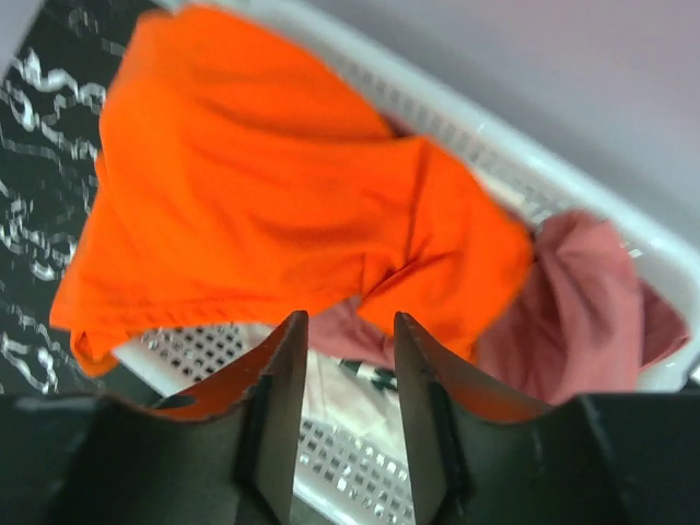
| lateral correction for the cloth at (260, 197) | left |
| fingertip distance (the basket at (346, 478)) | 20 cm |
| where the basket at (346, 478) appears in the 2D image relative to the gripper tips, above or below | below |
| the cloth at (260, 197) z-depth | 25 cm |
